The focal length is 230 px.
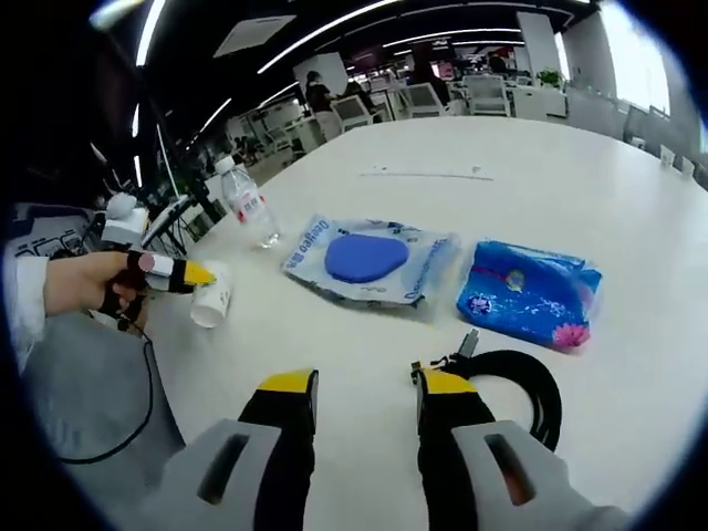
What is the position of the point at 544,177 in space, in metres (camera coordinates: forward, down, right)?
(0.296, -0.162, 0.319)

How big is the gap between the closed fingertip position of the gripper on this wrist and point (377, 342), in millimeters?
74

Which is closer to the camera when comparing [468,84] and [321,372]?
[321,372]

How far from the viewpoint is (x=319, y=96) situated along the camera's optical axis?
2.63 meters

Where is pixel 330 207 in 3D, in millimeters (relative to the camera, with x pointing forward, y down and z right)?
(424, -116, -63)

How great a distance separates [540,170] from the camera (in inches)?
12.34

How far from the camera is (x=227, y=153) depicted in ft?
14.39

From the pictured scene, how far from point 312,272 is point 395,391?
0.579 ft

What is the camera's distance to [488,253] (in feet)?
0.59

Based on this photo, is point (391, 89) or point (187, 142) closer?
point (391, 89)

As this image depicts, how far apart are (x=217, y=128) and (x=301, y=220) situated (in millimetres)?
5933

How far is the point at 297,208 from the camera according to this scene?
18.71 inches

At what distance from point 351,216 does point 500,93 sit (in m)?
2.86

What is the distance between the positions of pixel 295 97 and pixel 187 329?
6100mm

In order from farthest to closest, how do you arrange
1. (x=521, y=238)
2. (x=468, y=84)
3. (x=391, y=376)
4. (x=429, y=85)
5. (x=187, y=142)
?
1. (x=187, y=142)
2. (x=468, y=84)
3. (x=429, y=85)
4. (x=521, y=238)
5. (x=391, y=376)

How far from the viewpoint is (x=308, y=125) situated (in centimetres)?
352.6

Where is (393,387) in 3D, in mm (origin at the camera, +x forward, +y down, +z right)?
(167, 94, 23)

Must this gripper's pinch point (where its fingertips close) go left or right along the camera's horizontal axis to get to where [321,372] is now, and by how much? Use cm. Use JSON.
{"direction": "left", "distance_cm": 5.0}

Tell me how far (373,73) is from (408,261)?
3.70 metres

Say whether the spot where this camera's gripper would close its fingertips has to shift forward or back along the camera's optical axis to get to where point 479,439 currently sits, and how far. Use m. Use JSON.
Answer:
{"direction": "back", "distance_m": 0.076}

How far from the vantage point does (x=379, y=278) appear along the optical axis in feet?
0.81

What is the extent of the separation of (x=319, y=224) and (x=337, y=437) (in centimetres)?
27.4

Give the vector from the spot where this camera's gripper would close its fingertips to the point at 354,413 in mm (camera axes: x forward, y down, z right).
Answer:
(32, 59, -19)

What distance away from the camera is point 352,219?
364 mm

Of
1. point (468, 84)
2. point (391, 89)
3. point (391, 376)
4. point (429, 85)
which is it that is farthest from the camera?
point (391, 89)

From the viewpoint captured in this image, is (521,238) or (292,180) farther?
(292,180)

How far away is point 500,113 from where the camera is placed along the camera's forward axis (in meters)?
1.92
